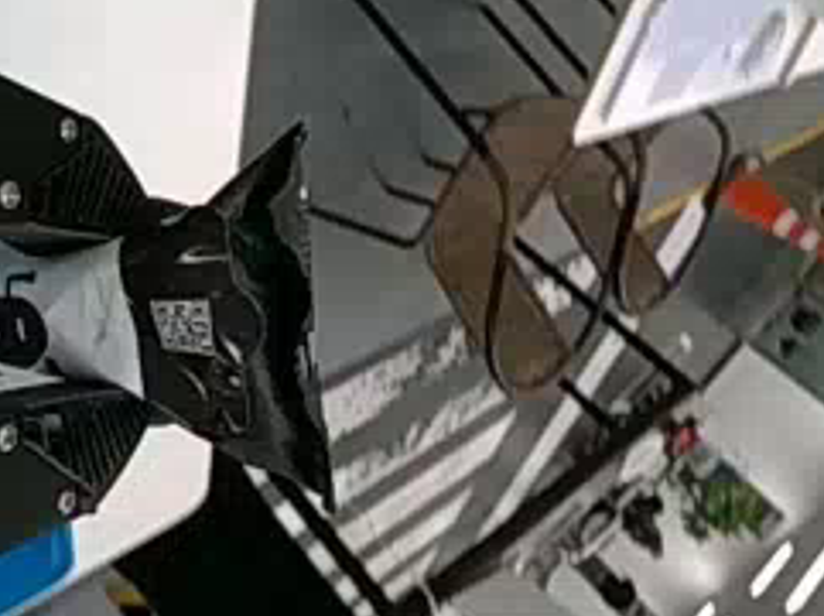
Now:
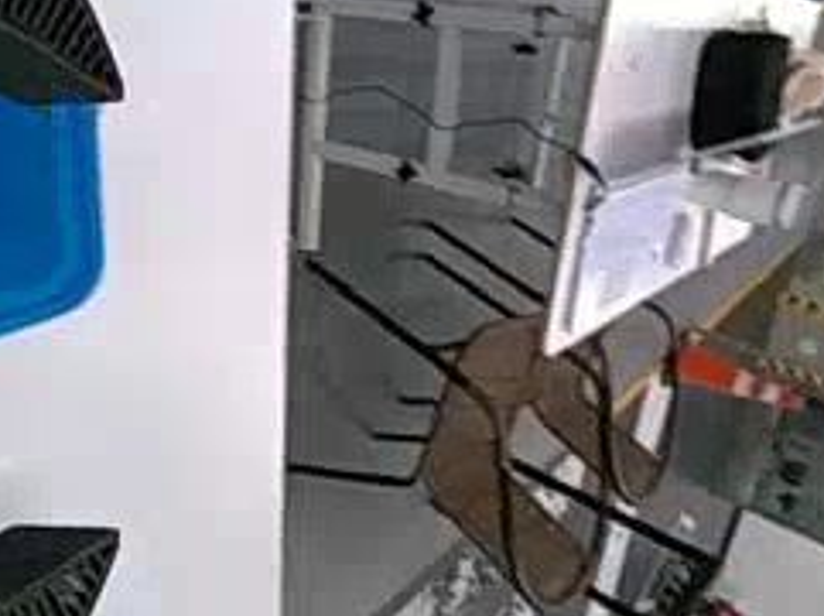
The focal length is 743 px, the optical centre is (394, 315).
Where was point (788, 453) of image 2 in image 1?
[806, 301]
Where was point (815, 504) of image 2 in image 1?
[814, 354]
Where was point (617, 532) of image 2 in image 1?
[612, 337]
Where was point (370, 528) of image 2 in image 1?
[369, 280]
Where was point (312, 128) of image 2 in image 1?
out of view
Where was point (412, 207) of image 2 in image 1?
out of view
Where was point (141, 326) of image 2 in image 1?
out of view
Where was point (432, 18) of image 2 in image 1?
out of view
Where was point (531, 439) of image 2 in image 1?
[548, 230]
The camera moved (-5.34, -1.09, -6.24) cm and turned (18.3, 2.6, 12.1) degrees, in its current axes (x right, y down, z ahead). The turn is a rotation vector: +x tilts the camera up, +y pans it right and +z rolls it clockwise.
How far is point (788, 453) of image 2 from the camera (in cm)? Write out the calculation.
Match in image 1: (806, 301)
Lens distortion: small
Without the rotation = (806, 301) rotated by (-18.3, -2.6, -12.1) degrees = (786, 455)
Parallax in x = 786 − 788 = -2 px, too small to triangulate
Depth ≈ 975.8 cm
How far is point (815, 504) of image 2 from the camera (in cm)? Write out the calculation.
Match in image 1: (814, 354)
Lens distortion: small
Without the rotation = (814, 354) rotated by (-18.3, -2.6, -12.1) degrees = (814, 507)
Parallax in y = 507 − 504 = 3 px, too small to triangulate
Depth ≈ 940.4 cm
